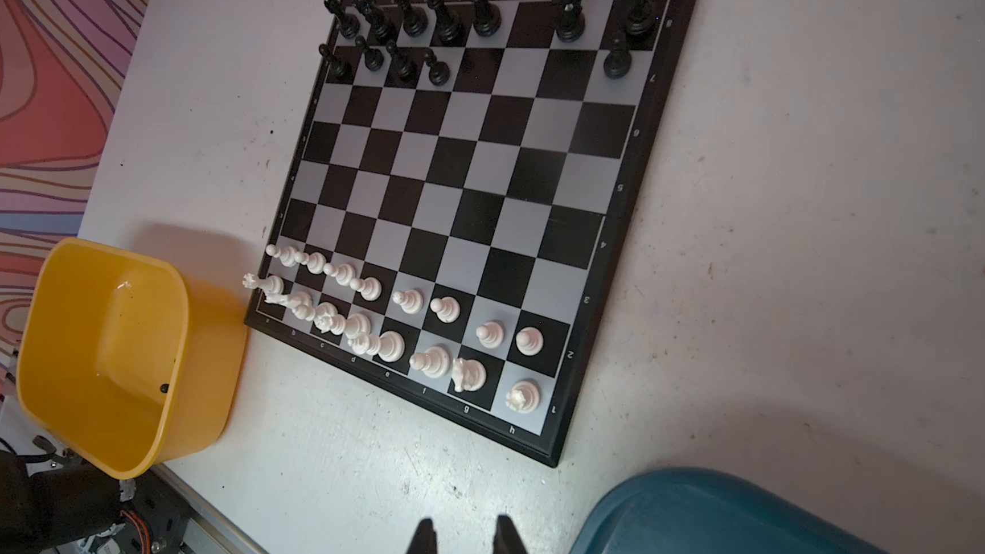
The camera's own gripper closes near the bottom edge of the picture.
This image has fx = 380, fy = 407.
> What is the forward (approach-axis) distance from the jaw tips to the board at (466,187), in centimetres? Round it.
21 centimetres.
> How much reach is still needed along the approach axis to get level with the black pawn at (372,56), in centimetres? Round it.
30 centimetres.
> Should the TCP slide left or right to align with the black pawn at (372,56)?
Left.
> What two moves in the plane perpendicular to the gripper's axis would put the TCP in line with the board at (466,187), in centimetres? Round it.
1 centimetre to the right, 4 centimetres up.
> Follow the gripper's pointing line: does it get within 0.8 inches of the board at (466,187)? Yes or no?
No.
